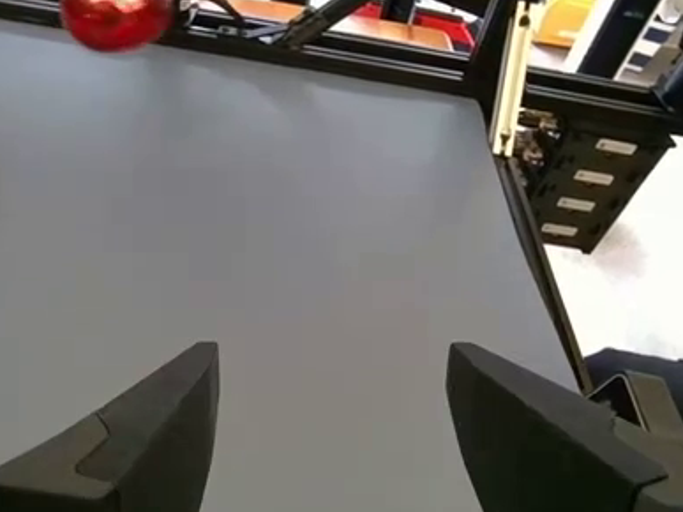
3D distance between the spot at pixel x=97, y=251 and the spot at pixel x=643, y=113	0.608 m
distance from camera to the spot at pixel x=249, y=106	0.557 m
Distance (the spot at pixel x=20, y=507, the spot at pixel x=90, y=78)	0.578 m
